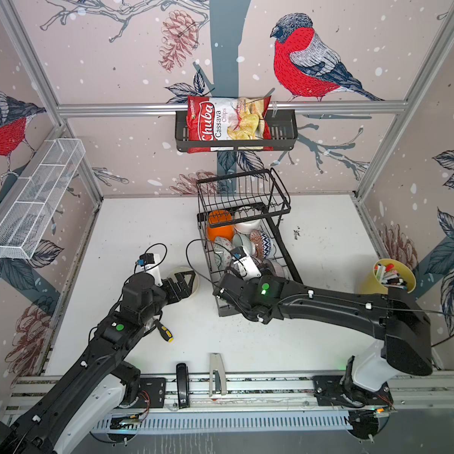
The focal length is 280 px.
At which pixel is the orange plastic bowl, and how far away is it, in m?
(220, 223), 0.817 m
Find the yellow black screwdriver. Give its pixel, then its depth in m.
(165, 333), 0.830 m
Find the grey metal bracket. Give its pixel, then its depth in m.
(215, 361), 0.778 m
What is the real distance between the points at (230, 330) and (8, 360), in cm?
62.2
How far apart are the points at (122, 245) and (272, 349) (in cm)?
65.4
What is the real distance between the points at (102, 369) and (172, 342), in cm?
34.6
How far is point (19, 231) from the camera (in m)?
0.72
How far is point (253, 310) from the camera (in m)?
0.57
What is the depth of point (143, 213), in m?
1.18
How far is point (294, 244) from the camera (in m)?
1.08
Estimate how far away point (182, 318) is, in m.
0.88
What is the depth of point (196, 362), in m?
0.80
